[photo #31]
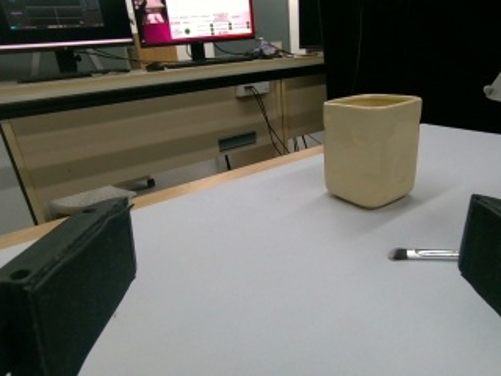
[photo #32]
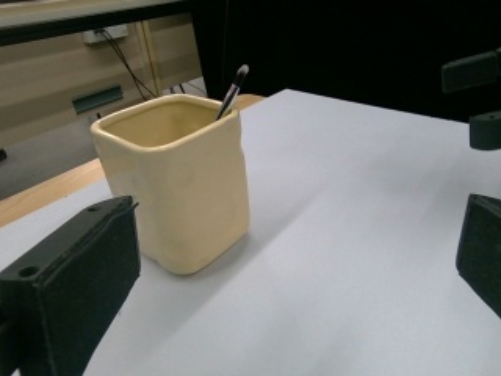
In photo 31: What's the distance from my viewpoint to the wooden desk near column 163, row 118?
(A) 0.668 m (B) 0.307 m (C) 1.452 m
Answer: C
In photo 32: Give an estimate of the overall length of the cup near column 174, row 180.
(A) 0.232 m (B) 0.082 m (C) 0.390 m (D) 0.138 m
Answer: D
